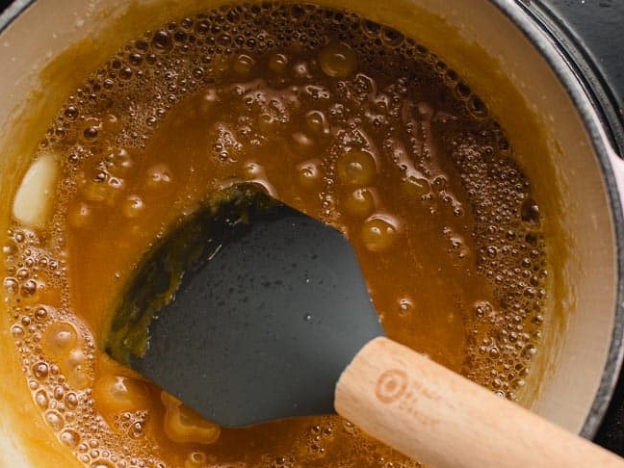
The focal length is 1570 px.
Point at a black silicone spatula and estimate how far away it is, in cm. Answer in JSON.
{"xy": [245, 311], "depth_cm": 44.6}
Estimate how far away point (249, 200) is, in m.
0.464
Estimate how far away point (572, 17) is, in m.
0.456
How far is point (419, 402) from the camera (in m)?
0.389
